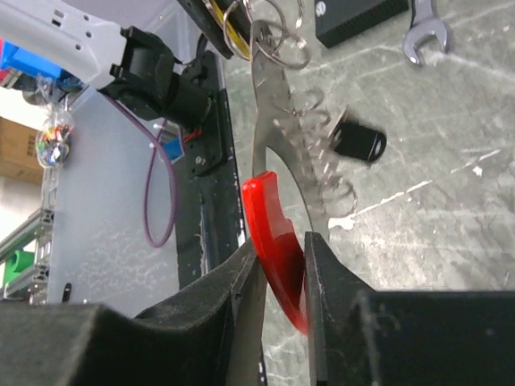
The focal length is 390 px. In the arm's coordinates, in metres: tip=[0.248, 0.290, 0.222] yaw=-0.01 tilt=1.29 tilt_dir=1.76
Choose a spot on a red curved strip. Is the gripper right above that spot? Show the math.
Red curved strip: pixel (271, 239)
Where the gripper would land: (446, 290)
Offset right in the picture ≈ 0.009 m, after correcting for the viewing angle (in raw pixels, the point is left of the landing spot)
Offset up in the picture ≈ -0.006 m, after correcting for the viewing angle (in raw pixels, the point is above the landing spot)
Picture right, in the arm's axes = (cos(yaw), sin(yaw)) = (cos(-0.01), sin(-0.01)) = (1.000, -0.010)
Picture up, in the arm's axes = (-sin(yaw), cos(yaw)) = (0.010, 1.000)
Move = offset right · picture right + offset up · picture up = 0.009 · (1.000, -0.010) + (-0.006) · (0.010, 1.000) = (0.009, -0.006) m
Goal = tip + move = (0.248, 0.290) + (0.009, -0.006) = (0.257, 0.284) m
Length of the move = √(0.009² + (-0.006)²) = 0.011 m
Lined up (within 0.02 m)? 0.011 < 0.02, so yes
